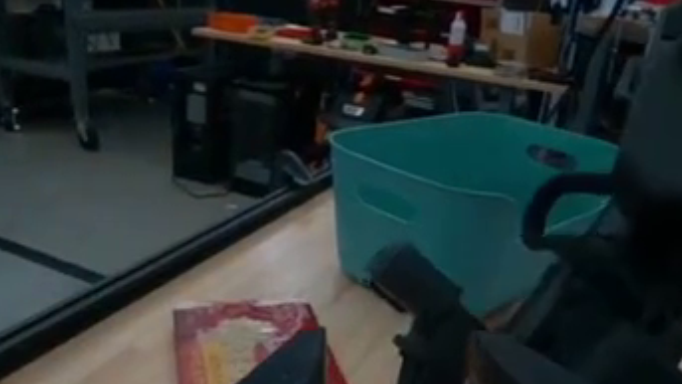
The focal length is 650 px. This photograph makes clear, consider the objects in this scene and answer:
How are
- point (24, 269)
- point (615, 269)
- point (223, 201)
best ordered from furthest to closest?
1. point (223, 201)
2. point (24, 269)
3. point (615, 269)

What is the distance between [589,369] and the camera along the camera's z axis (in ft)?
0.730

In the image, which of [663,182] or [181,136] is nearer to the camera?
[663,182]

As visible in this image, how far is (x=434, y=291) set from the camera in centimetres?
24.8

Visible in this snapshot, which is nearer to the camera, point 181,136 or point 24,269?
point 24,269

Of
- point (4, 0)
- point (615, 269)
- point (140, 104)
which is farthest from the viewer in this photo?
point (140, 104)

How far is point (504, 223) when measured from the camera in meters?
0.468

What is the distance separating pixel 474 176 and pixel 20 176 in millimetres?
2914

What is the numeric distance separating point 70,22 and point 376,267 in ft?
12.085

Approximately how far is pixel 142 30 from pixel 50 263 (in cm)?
193.1

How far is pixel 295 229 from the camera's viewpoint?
0.670m

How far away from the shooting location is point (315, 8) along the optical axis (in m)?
3.098

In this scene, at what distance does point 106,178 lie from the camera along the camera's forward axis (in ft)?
10.444

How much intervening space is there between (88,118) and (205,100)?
935 mm

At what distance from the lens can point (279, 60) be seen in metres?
3.118

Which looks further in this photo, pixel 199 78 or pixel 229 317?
pixel 199 78

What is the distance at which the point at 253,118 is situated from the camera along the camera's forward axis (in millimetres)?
3009

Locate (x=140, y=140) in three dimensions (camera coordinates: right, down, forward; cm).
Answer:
(-117.9, -29.8, 383.1)

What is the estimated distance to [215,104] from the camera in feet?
10.235

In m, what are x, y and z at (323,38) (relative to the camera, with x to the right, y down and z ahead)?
(-0.081, -0.697, 3.029)

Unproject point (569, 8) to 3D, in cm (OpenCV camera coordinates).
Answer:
(82.3, -65.4, 236.5)

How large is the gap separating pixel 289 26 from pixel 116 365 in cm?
294.9

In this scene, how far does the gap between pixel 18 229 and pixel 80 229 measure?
0.748ft
